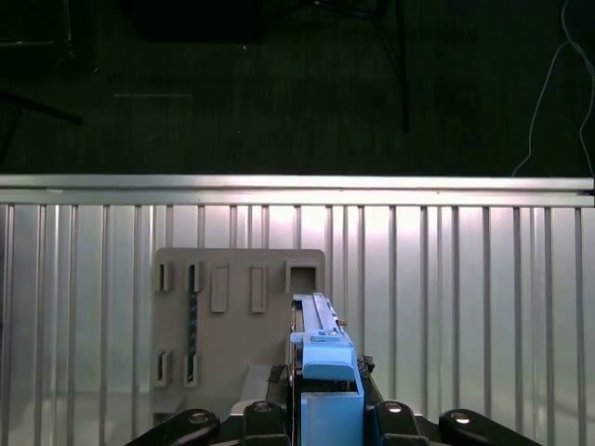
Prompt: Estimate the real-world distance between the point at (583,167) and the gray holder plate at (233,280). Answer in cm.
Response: 141.6 cm

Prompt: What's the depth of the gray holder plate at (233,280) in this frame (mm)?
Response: 445 mm

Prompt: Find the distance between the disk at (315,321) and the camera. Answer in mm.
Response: 198 mm

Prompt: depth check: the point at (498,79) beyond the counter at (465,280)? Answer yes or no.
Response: Yes

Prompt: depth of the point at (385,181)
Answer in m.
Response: 0.459 m

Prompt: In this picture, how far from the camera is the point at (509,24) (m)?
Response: 1.312 m

